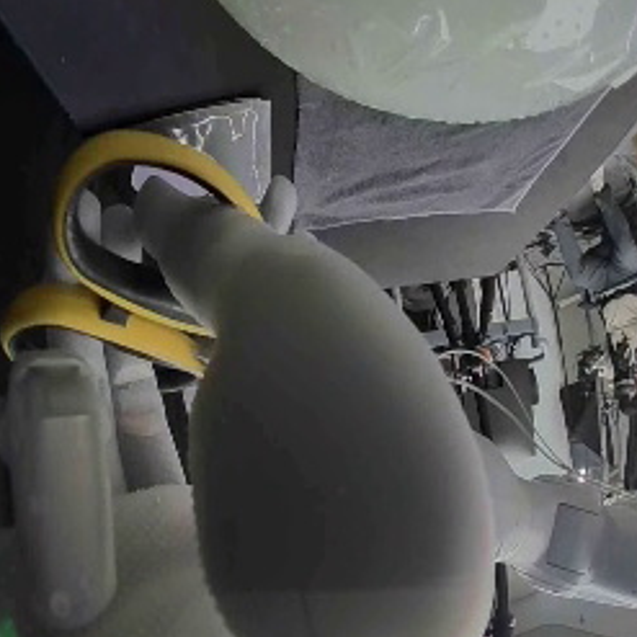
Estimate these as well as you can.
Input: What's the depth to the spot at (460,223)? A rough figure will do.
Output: 46 centimetres
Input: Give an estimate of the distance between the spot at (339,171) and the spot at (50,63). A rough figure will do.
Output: 26 centimetres
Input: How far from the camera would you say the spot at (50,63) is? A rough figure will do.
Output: 16 centimetres
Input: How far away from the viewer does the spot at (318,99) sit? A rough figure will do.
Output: 26 centimetres
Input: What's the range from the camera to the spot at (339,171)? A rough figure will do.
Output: 34 centimetres
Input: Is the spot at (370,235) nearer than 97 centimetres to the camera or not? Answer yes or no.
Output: yes
